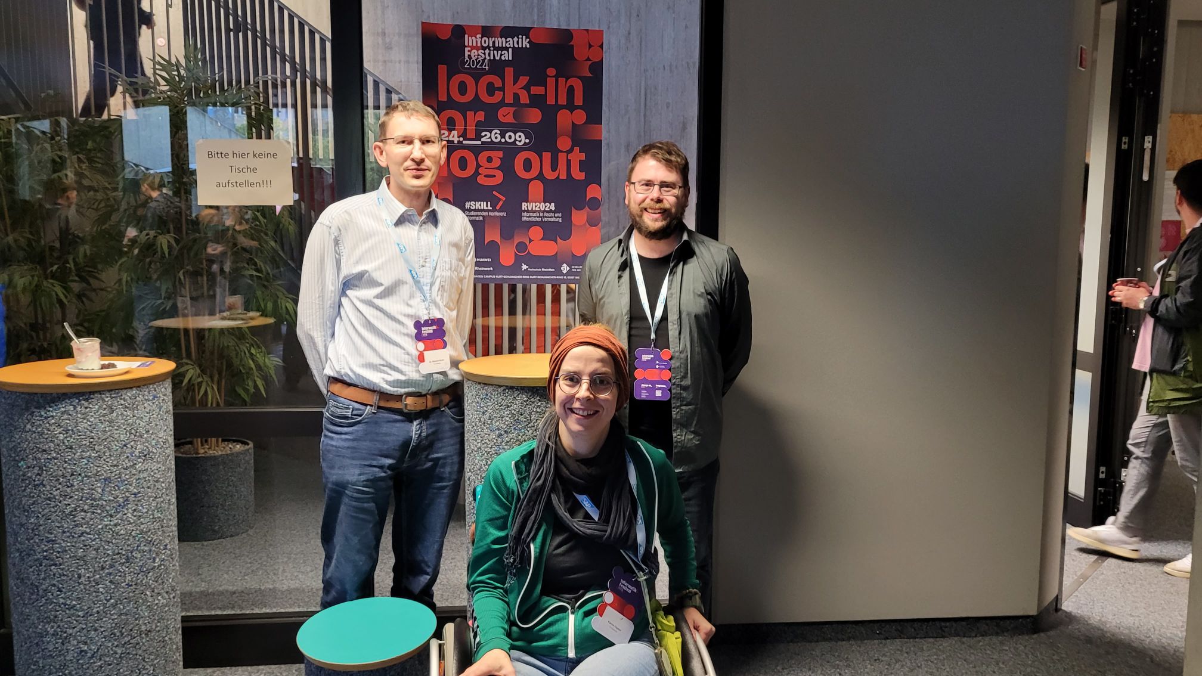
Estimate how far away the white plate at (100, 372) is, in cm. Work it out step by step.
Endpoints: (67, 373), (131, 366)
Actual span ≈ 16.8 cm
Span in pixels = √((131 − 67)² + (373 − 366)²) = 64 px
Focal length ≈ 870 px
Distance = focal length × actual span / span in pixels = 870 × 16.8 / 64 = 228.4 cm
